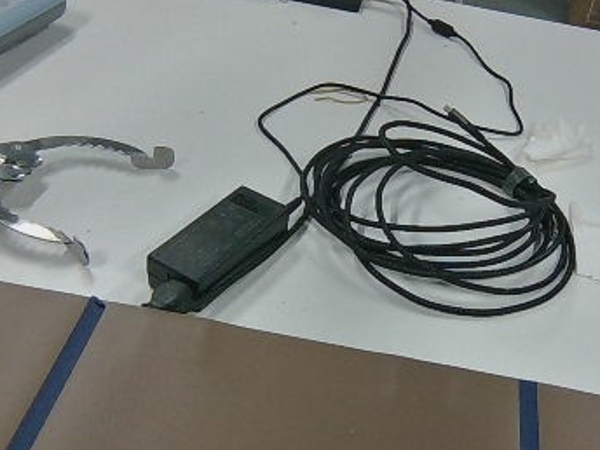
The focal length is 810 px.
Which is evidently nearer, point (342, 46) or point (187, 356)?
point (187, 356)

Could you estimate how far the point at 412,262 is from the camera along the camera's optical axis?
0.606 metres

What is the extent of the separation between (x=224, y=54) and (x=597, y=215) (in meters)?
0.411

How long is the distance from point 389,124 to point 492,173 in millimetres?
109

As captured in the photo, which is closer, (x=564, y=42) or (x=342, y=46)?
(x=342, y=46)

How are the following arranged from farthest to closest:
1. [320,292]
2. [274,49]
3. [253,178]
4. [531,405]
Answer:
[274,49] → [253,178] → [320,292] → [531,405]

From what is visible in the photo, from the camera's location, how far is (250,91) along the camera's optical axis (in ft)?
2.634

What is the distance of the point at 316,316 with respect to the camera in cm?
56.9

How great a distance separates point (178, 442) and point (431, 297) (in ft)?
0.841

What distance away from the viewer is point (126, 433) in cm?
39.3

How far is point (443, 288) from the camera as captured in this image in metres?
0.597

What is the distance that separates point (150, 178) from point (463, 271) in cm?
26.4

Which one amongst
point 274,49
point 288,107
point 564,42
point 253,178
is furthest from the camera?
point 564,42

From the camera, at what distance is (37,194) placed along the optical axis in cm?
65.2

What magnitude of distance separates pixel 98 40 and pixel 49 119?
153mm

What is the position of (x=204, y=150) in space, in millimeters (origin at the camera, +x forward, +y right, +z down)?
(718, -81, -64)

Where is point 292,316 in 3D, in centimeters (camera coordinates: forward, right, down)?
(56.7, -0.5, 6.4)

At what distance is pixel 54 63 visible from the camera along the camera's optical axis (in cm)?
81.1

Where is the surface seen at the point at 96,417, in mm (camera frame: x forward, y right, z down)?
(399, -96, 92)

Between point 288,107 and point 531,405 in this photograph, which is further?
point 288,107

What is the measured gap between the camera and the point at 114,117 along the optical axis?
0.746 metres

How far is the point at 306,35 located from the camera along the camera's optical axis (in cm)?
90.9

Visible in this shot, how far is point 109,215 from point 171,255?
0.098m
